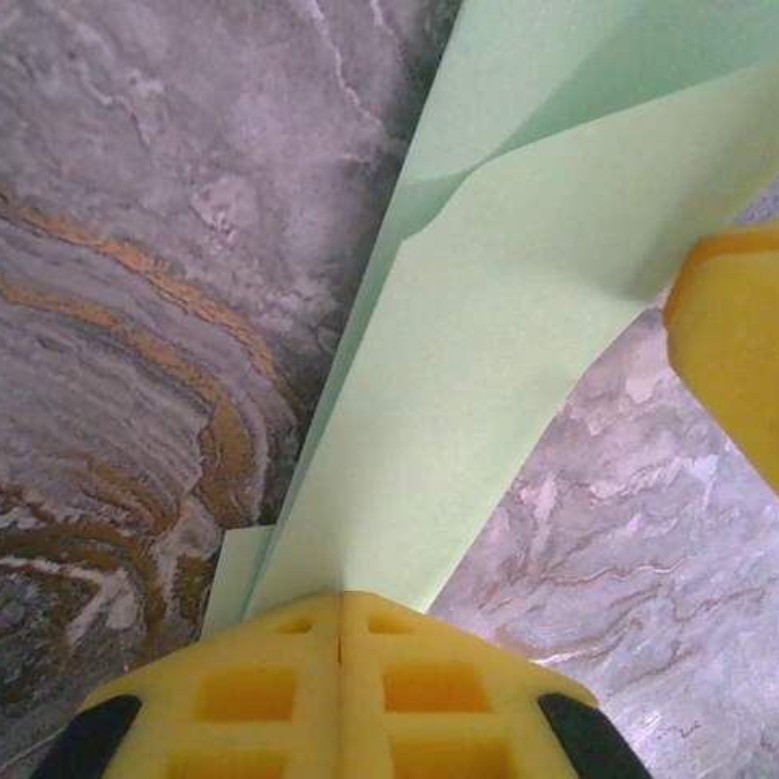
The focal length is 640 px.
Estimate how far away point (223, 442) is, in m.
0.075
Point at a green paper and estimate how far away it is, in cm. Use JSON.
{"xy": [557, 242], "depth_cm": 8.5}
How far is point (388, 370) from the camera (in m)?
0.080
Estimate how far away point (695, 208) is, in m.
0.090
